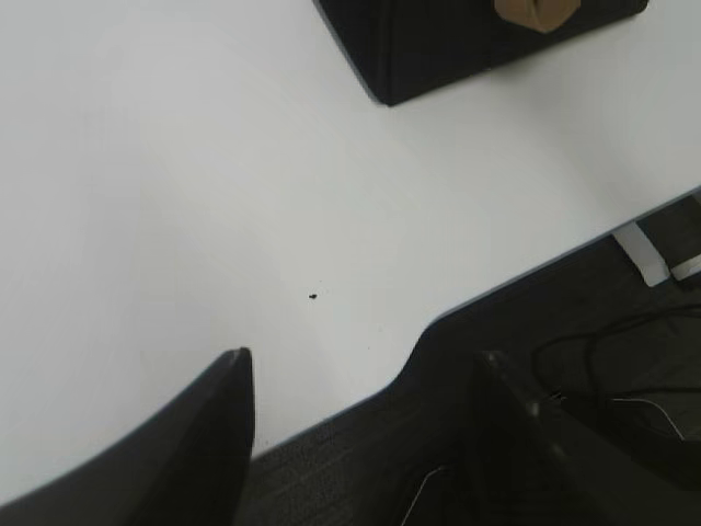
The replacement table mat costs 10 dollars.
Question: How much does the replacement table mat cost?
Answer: The replacement table mat costs 10 dollars.

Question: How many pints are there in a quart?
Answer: Two pints

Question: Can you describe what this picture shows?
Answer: A gripper is held over the edge of a mostly bare white table, with a black object and a tan piece at the top and some cables in the dark area below.

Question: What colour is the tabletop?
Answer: White

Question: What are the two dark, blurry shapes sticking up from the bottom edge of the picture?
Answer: Gripper fingers

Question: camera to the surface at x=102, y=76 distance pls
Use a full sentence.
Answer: The surface at x=102, y=76 is at a depth of 40.8 centimetres.

